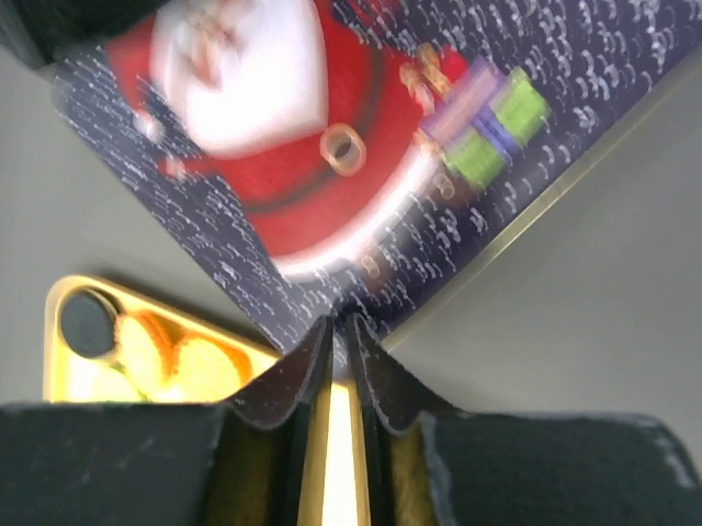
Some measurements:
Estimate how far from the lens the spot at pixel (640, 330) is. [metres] About 0.177 m.
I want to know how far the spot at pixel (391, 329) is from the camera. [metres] Somewhere near 0.139 m.
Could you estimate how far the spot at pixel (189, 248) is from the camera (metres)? I'd estimate 0.160 m.
